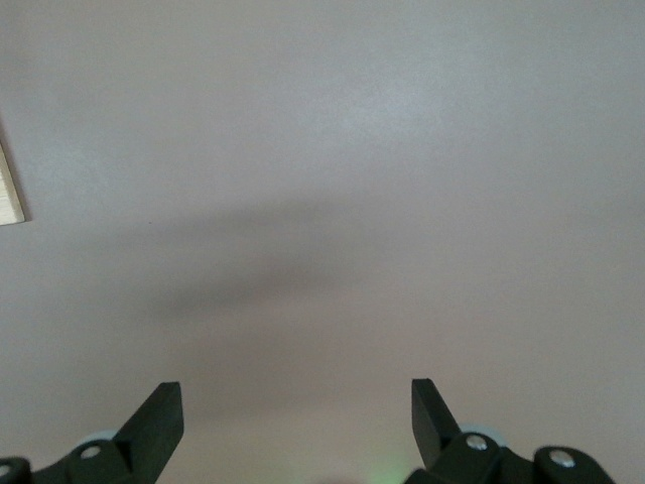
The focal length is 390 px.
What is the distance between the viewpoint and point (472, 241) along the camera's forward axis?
0.581 metres

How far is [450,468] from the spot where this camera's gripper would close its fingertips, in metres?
0.080

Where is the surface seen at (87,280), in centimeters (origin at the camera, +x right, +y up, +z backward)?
(-36.7, -5.7, -59.8)

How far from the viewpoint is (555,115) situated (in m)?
0.538

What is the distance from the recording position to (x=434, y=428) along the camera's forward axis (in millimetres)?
117

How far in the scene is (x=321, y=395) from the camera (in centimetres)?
64.1

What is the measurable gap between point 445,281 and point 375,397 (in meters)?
0.225

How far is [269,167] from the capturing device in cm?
55.8

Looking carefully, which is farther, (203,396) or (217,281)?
(203,396)

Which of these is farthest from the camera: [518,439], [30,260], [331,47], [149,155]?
[518,439]

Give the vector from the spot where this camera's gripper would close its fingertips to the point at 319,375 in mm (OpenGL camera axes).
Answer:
(3, -154, -468)

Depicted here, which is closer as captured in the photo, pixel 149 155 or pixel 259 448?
pixel 149 155

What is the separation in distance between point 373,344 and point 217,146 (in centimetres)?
38.2

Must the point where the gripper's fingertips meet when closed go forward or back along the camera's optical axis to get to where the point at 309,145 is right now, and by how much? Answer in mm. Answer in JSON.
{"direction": "forward", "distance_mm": 386}

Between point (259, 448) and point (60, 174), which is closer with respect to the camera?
point (60, 174)

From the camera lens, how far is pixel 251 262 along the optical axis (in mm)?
590

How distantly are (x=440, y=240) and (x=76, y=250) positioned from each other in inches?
21.66

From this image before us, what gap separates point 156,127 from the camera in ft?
1.791

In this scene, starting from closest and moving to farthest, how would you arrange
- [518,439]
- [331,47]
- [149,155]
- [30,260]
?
1. [331,47]
2. [149,155]
3. [30,260]
4. [518,439]

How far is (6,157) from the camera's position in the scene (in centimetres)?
55.5

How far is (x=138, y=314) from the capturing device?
24.00 inches

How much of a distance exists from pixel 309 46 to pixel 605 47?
39.6cm

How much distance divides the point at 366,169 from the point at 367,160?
0.042ft

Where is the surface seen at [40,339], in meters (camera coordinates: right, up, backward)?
(-0.456, -0.154, -0.620)

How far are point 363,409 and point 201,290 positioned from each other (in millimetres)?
329

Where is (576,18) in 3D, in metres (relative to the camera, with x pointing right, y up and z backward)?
(0.332, 0.297, -0.510)

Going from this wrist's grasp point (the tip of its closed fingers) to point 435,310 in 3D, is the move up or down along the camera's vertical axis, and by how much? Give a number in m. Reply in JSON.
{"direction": "down", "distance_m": 0.043}
